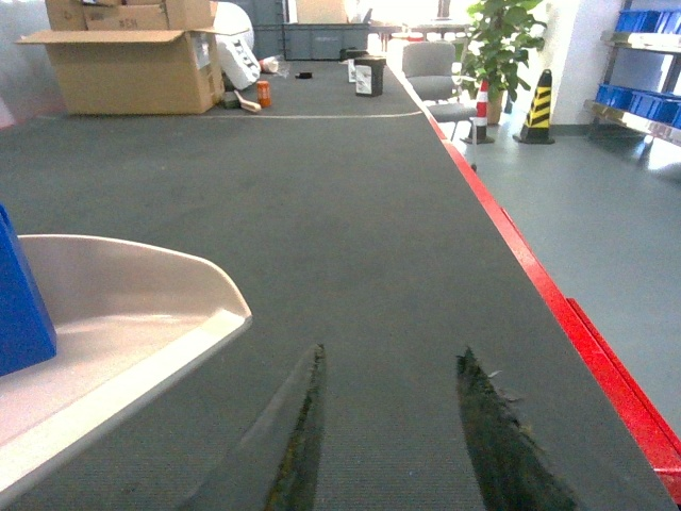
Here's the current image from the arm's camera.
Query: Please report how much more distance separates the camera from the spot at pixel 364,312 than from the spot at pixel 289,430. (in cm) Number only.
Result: 42.0
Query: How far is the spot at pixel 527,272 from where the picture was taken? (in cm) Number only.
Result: 56.6
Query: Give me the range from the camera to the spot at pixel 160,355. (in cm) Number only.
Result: 21.0
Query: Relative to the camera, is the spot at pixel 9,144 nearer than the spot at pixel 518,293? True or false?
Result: False.
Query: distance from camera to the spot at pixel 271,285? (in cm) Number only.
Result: 54.0
